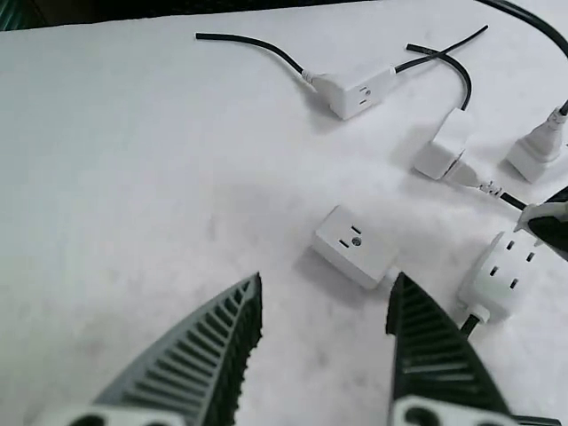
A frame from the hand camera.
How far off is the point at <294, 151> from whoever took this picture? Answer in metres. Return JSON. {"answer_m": 0.274}
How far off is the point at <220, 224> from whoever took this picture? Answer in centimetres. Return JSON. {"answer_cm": 24.7}
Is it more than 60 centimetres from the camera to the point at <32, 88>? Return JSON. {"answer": false}
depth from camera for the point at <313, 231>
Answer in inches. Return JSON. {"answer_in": 9.6}
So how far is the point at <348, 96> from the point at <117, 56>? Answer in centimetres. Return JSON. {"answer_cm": 18.9}
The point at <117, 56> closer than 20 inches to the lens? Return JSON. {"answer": true}
